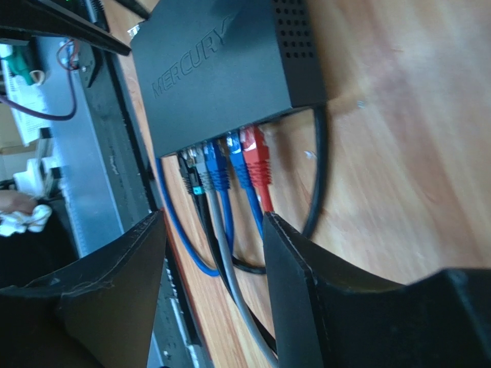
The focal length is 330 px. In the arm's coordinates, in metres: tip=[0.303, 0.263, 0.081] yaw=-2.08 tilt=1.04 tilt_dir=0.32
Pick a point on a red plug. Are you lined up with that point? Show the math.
Red plug: pixel (258, 157)
Spot straight below the gripper: (304, 192)
Offset right in the image ~ -0.015 m
Offset up in the image ~ 0.021 m
Image right, in the arm's axes = (cos(yaw), sin(yaw)) = (cos(-2.08), sin(-2.08)) = (-0.487, -0.873)
Image up, in the arm's axes = (-sin(yaw), cos(yaw)) = (0.873, -0.487)
Move = offset right * image right + offset up * image up = -0.015 * (-0.487, -0.873) + 0.021 * (0.873, -0.487) = (0.026, 0.003) m
Goal = tip + move = (0.303, 0.263) + (0.026, 0.003) = (0.329, 0.266) m
Length of the move = sqrt(0.026**2 + 0.003**2) = 0.026 m
Lined up (within 0.02 m)? 0.026 >= 0.02, so no
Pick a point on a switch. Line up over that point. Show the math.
Switch: pixel (220, 61)
Spot straight below the gripper: (304, 192)
Offset right in the image ~ -0.036 m
Offset up in the image ~ 0.073 m
Image right, in the arm's axes = (cos(yaw), sin(yaw)) = (cos(-2.08), sin(-2.08)) = (-0.487, -0.873)
Image up, in the arm's axes = (-sin(yaw), cos(yaw)) = (0.873, -0.487)
Move = offset right * image right + offset up * image up = -0.036 * (-0.487, -0.873) + 0.073 * (0.873, -0.487) = (0.081, -0.004) m
Goal = tip + move = (0.303, 0.263) + (0.081, -0.004) = (0.384, 0.259) m
Length of the move = sqrt(0.081**2 + (-0.004)**2) = 0.081 m
Lined up to begin with (within 0.02 m)? 0.081 >= 0.02, so no
